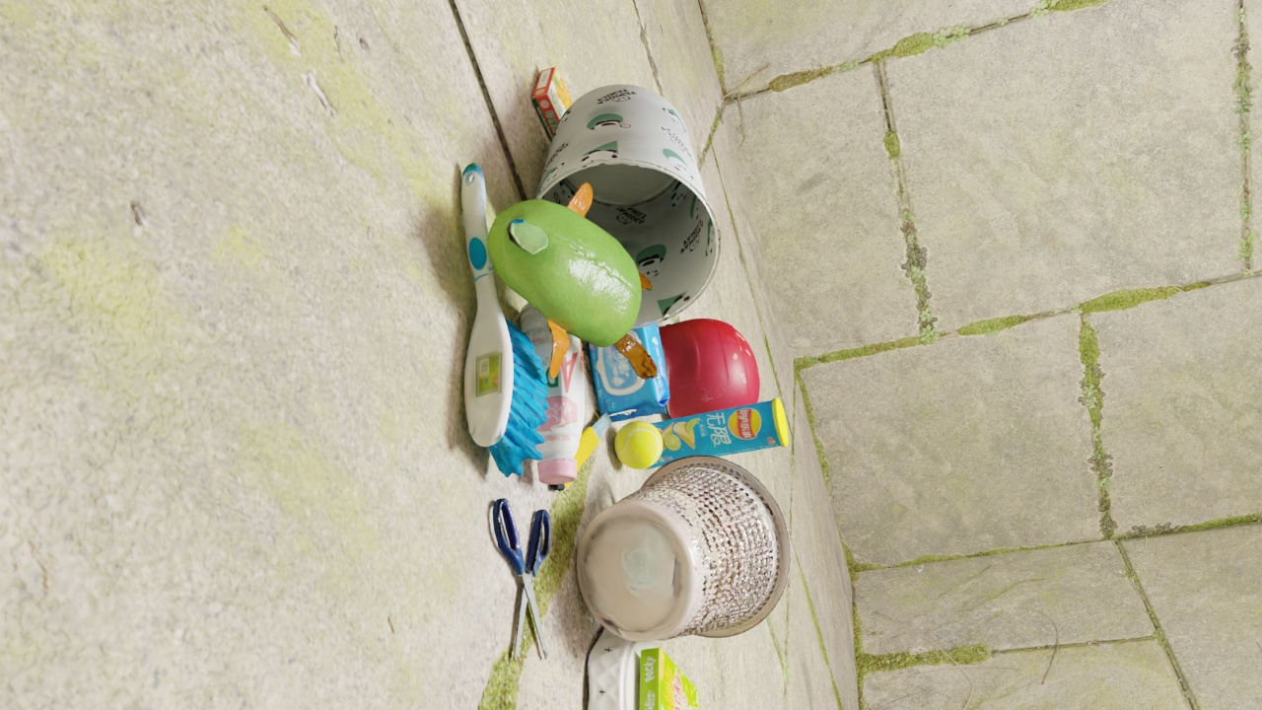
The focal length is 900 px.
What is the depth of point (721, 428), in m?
1.293
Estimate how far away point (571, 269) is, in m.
0.878
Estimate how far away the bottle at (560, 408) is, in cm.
97.0
